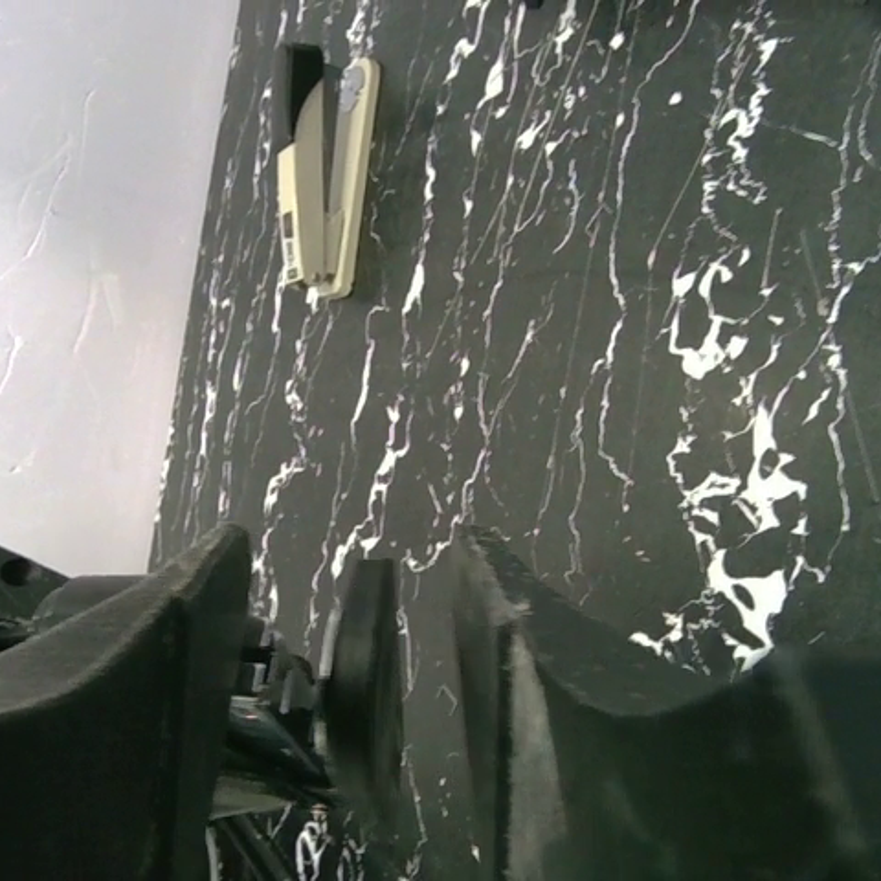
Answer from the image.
The stapler has a width of 5.3 cm.
A ruler laid along the stapler would read about 13.9 cm.
The stapler sits 48.6 cm from the camera.
